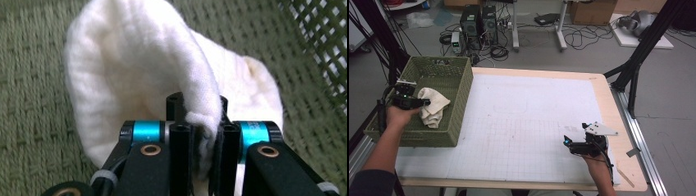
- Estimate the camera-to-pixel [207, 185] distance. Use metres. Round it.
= 0.09
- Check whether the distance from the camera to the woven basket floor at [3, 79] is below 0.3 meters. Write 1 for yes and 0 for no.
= 1
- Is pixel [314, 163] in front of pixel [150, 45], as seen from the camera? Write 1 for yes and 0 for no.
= 0
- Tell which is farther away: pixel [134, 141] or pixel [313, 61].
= pixel [313, 61]
